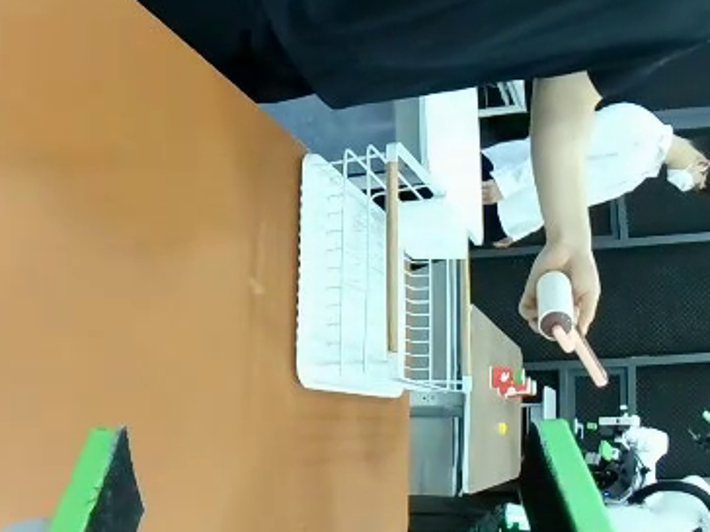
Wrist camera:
- depth to the spot at column 78, row 267: 1.7 ft.
- camera depth of the spot at column 394, row 421: 4.0 ft.
- farther of the spot at column 652, row 375 and the spot at column 38, row 228: The spot at column 652, row 375.
- camera depth of the spot at column 350, row 80: 2.8 ft.
- camera depth of the spot at column 455, row 178: 5.3 ft.
- depth to the spot at column 508, row 396: 8.1 ft.
- point-to-point distance the spot at column 394, row 421–the spot at column 38, row 228: 2.8 ft.
